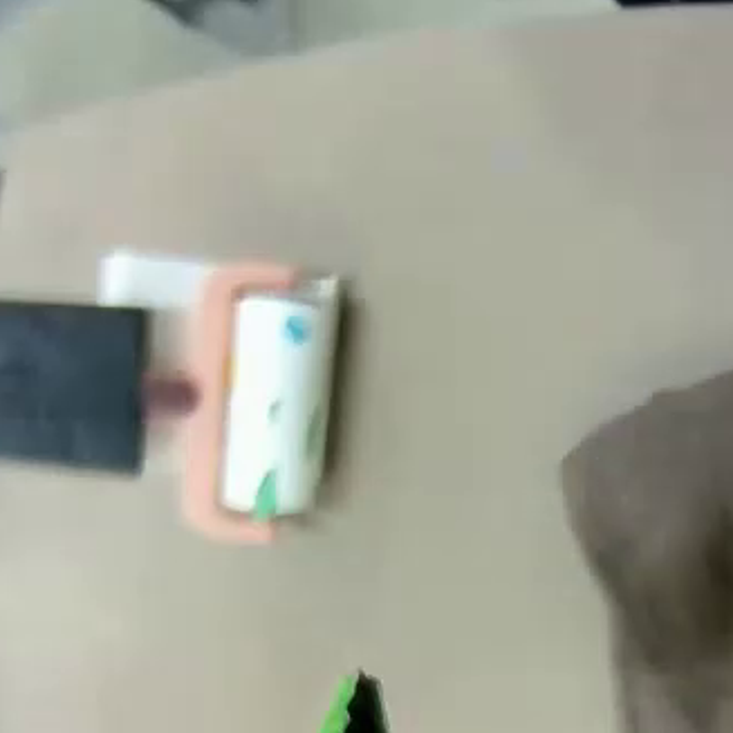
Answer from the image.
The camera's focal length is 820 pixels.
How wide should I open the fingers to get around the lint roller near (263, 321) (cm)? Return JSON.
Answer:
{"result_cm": 6.3}
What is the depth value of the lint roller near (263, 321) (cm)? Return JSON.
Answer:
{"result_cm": 36.1}
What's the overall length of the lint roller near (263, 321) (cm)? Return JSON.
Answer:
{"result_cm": 13.1}
